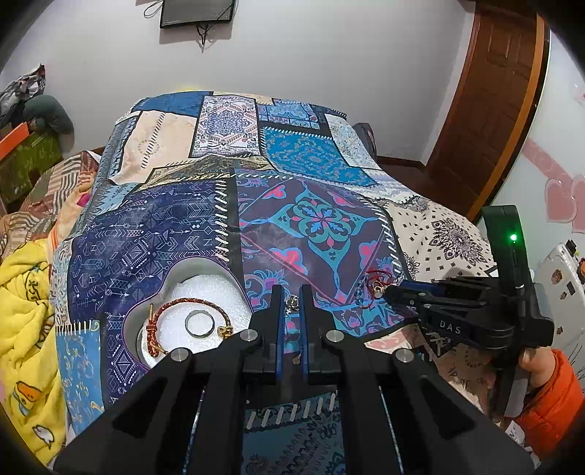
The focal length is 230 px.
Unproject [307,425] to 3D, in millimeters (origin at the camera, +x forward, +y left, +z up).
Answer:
(116, -10, -134)

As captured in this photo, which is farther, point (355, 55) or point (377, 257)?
point (355, 55)

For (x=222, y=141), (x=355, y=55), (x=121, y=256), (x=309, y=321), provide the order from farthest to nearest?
1. (x=355, y=55)
2. (x=222, y=141)
3. (x=121, y=256)
4. (x=309, y=321)

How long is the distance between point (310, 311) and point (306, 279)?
11.9 centimetres

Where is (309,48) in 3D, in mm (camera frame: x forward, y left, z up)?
(1020, -101, 1149)

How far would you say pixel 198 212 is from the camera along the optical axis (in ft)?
0.75

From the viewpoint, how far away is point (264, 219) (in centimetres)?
23.8

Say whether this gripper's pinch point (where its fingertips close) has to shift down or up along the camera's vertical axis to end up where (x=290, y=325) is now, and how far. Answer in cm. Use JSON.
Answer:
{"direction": "down", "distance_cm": 4.0}

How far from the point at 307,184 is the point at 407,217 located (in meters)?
0.16

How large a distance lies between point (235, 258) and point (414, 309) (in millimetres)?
203

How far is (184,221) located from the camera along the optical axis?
0.723ft

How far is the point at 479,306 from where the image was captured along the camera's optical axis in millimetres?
128

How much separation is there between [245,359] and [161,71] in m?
1.47

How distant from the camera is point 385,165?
1.86 m

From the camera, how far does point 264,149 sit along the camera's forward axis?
526mm

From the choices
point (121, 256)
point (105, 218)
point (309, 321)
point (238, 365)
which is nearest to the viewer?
point (238, 365)

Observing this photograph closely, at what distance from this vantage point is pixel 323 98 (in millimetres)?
1314

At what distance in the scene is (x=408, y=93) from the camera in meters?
1.38

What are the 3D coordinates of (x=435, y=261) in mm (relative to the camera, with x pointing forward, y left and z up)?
(253, -187, -34)

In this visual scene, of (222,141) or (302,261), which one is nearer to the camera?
(302,261)

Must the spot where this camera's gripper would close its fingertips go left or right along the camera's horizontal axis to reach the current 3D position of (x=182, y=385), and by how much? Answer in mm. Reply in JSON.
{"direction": "left", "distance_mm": 34}

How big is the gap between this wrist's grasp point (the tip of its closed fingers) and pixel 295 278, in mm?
83

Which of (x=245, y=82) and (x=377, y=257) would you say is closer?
(x=377, y=257)

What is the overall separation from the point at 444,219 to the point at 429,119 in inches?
77.67

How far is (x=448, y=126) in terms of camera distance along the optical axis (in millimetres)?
1525

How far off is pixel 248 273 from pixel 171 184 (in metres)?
0.15

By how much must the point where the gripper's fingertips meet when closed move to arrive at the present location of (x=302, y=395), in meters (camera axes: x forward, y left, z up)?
(0.005, -0.007, -0.083)
